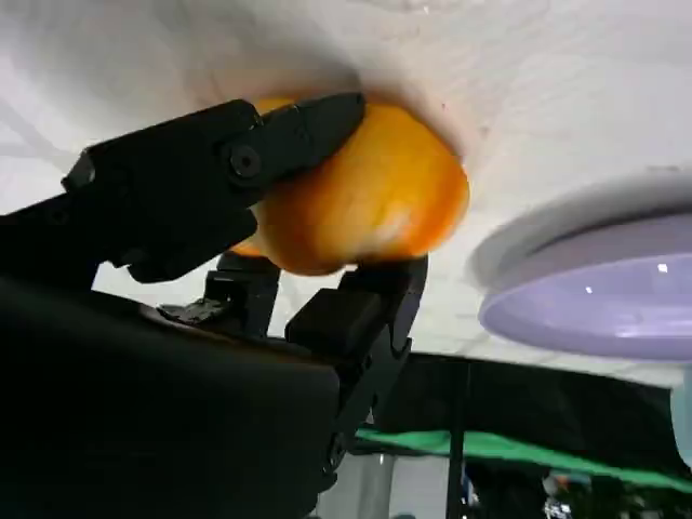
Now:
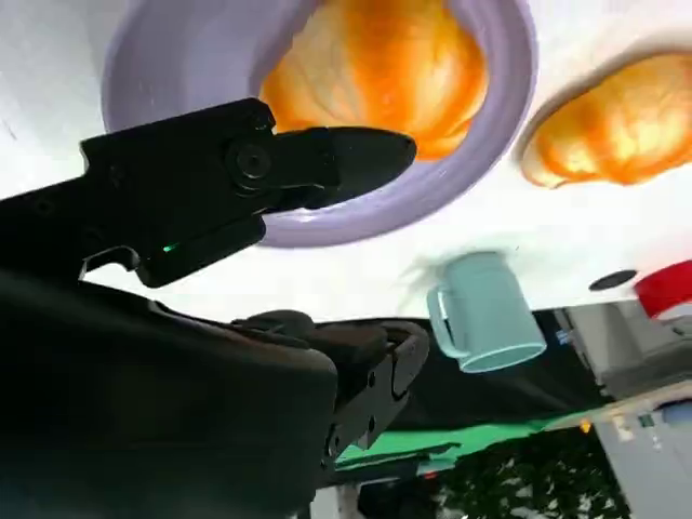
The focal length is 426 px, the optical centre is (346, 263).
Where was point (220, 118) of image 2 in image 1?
on the gripper
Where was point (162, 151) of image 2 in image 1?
on the gripper
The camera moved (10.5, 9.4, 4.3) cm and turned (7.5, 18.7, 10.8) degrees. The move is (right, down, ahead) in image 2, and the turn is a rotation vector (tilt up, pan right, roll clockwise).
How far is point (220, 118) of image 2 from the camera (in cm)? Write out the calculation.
Match in image 1: it moves with the camera, so can't triangulate
Depth ≈ 8.3 cm
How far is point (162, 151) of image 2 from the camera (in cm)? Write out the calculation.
Match in image 1: it moves with the camera, so can't triangulate
Depth ≈ 7.5 cm
